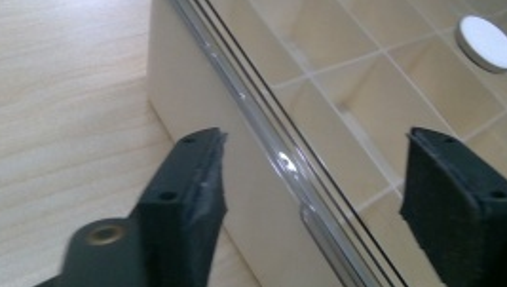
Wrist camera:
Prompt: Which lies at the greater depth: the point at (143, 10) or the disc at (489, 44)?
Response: the point at (143, 10)

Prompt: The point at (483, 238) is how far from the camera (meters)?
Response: about 0.069 m

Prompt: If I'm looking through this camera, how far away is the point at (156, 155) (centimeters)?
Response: about 20.3 cm

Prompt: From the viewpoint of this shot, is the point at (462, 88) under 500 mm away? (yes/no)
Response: yes

